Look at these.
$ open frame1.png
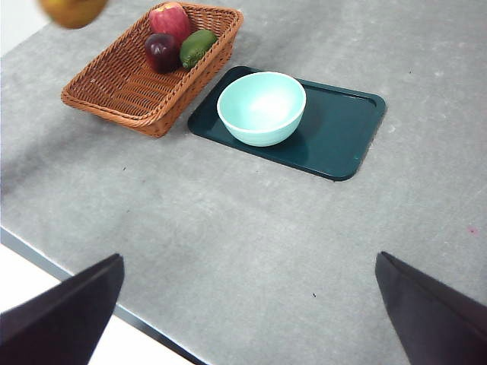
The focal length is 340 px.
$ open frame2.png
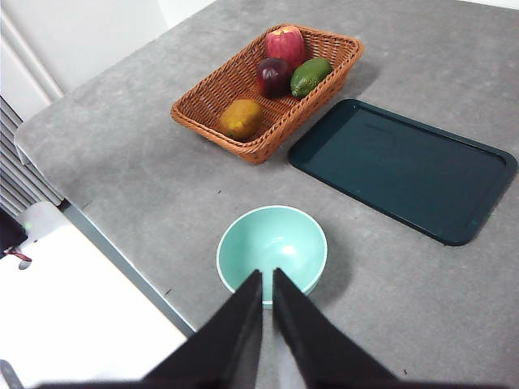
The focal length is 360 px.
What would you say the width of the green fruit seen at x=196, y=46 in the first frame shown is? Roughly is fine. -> 4cm
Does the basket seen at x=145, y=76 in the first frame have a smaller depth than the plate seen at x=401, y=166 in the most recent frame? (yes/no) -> No
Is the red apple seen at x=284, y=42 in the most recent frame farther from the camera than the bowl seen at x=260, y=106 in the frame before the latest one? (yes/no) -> Yes
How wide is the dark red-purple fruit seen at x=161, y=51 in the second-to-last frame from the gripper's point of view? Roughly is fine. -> 5cm
